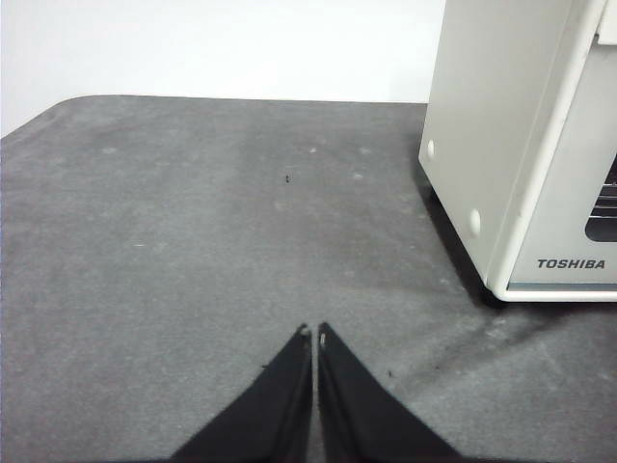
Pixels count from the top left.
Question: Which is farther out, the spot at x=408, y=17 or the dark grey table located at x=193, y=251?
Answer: The spot at x=408, y=17.

